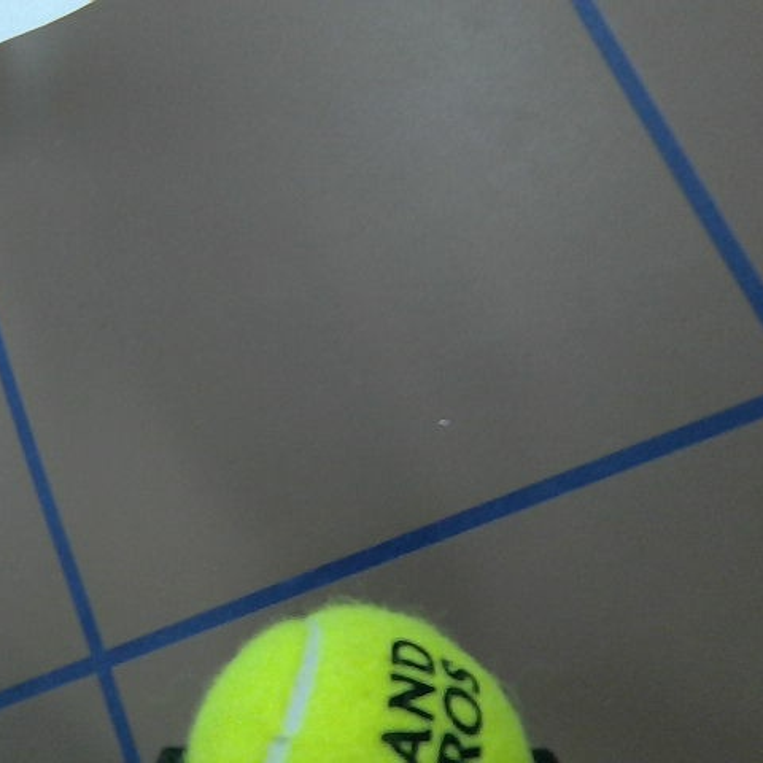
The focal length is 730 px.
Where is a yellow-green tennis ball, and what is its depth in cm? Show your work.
Position in the image: (350, 682)
Edge pixels: (215, 683), (496, 683)
Apparent span = 496 - 215 = 281 px
Physical span ~ 5.3 cm
Distance from the camera = focal length * physical span / apparent span = 730 * 5.3 / 281 = 13.8 cm
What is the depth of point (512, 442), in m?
0.37
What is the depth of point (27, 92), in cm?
49.1
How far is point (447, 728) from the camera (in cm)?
12.7
